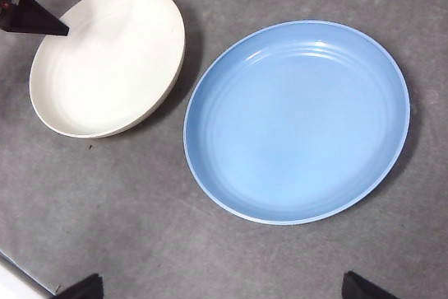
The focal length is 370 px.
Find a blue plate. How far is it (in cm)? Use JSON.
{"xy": [297, 118], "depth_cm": 35.2}
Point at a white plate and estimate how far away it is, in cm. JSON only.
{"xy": [99, 77], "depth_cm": 43.7}
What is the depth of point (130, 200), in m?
0.388
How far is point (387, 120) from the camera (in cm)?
31.7
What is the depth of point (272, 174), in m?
0.343
